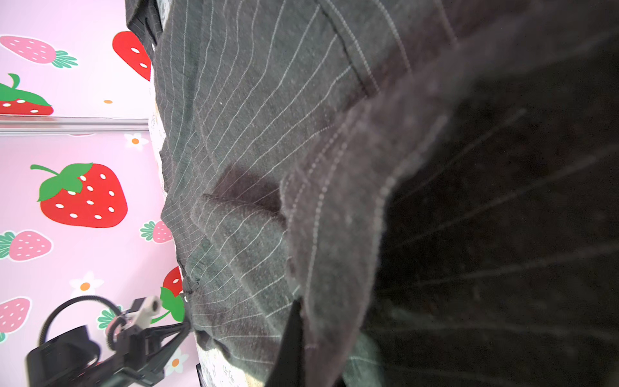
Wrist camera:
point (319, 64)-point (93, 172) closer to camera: Point (319, 64)
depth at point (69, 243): 56.6 centimeters
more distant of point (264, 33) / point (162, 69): Point (162, 69)
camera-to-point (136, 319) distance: 42.2 centimeters
